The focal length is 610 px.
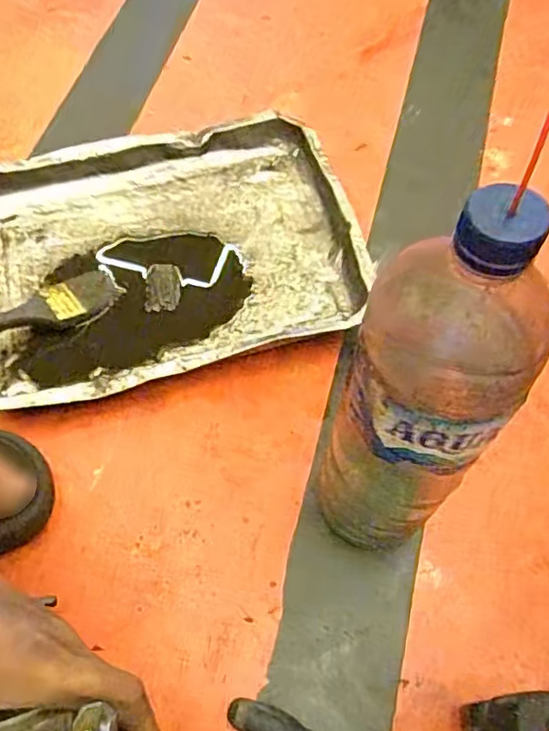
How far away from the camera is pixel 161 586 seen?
0.467 metres

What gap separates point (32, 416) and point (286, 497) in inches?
9.32

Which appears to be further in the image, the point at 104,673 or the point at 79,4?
the point at 79,4

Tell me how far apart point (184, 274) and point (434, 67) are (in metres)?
0.451

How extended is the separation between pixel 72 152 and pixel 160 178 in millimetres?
94

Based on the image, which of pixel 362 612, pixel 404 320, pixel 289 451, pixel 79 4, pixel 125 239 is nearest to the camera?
pixel 404 320

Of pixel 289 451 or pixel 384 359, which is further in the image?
pixel 289 451

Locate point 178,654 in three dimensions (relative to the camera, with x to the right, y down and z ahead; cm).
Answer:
(-7.2, 21.8, 43.7)

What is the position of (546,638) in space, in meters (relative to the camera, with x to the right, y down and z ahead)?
(0.202, 0.205, 0.454)

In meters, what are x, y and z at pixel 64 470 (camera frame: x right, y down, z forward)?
(-0.180, 0.090, 0.506)

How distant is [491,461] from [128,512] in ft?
1.027

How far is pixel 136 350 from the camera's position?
604 millimetres

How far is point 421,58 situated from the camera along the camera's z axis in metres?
0.858

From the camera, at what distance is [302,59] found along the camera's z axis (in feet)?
2.720

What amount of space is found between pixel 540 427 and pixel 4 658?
1.569 feet

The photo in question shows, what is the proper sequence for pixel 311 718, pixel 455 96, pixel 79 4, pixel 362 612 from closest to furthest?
pixel 311 718, pixel 362 612, pixel 455 96, pixel 79 4

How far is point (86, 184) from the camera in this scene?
0.669m

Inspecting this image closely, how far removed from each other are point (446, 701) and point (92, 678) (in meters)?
0.301

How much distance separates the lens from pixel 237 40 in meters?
0.847

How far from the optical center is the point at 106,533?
487 millimetres

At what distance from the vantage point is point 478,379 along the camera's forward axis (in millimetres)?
266

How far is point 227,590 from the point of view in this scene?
46.6cm

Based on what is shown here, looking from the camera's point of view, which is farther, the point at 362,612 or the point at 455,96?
the point at 455,96
